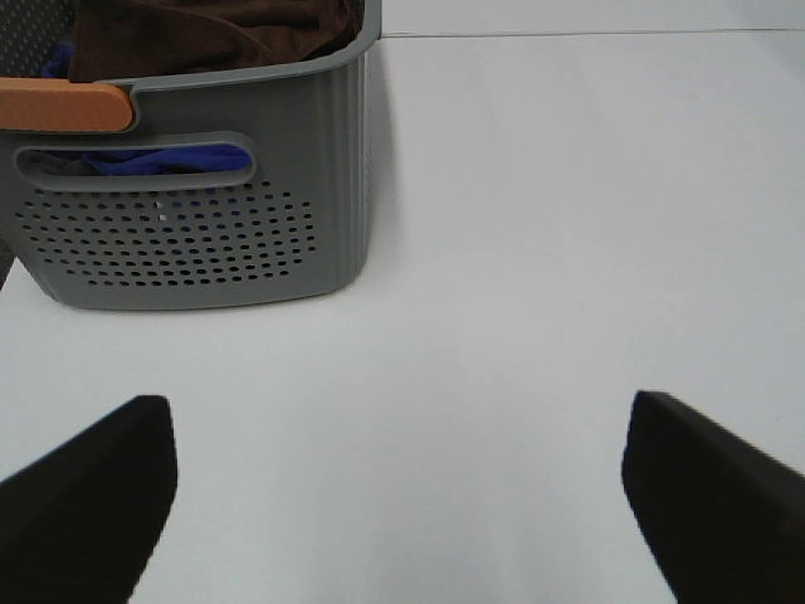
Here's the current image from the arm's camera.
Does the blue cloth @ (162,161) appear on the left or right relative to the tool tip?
left
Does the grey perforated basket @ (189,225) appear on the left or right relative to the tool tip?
left
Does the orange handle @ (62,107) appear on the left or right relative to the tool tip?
left
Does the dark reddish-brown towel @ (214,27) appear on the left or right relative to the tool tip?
left
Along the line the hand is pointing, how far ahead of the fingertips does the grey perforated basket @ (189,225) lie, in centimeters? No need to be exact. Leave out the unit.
26
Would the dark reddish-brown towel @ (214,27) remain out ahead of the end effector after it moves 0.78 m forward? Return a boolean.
False
